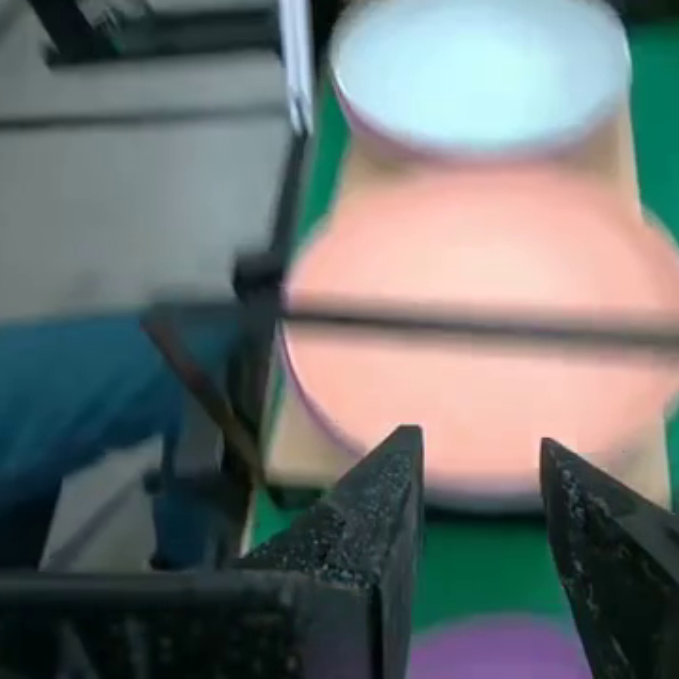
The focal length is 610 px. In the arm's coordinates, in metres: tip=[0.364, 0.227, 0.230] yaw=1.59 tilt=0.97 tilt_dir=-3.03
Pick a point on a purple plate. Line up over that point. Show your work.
Purple plate: pixel (489, 647)
Where the gripper would land: (502, 640)
Gap right in the picture ≈ -0.006 m
Gap up in the picture ≈ -0.003 m
Picture right, in the arm's axes = (cos(yaw), sin(yaw)) = (cos(1.59), sin(1.59)) = (-0.019, 1.000)
Picture up, in the arm's axes = (-sin(yaw), cos(yaw)) = (-1.000, -0.019)
Move = gap right × picture right + gap up × picture up = -0.006 × (-0.019, 1.000) + (-0.003) × (-1.000, -0.019) = (0.003, -0.006) m
Target = tip + move = (0.364, 0.227) + (0.003, -0.006) = (0.367, 0.221) m
Length of the move = √(0.003² + (-0.006)²) = 0.007 m
Lined up before moving (within 0.02 m)? 0.007 < 0.02, so yes
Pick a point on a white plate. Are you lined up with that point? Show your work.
White plate: pixel (472, 76)
Where the gripper would land: (502, 640)
Gap right in the picture ≈ 0.008 m, ignoring height (the point only appears left of the landing spot because of the viewpoint)
Gap up in the picture ≈ 0.328 m
Picture right, in the arm's axes = (cos(yaw), sin(yaw)) = (cos(1.59), sin(1.59)) = (-0.019, 1.000)
Picture up, in the arm's axes = (-sin(yaw), cos(yaw)) = (-1.000, -0.019)
Move = gap right × picture right + gap up × picture up = 0.008 × (-0.019, 1.000) + 0.328 × (-1.000, -0.019) = (-0.328, 0.002) m
Target = tip + move = (0.364, 0.227) + (-0.328, 0.002) = (0.036, 0.229) m
Length of the move = √((-0.328)² + 0.002²) = 0.328 m
Lined up (within 0.02 m)? 0.328 ≥ 0.02, so no
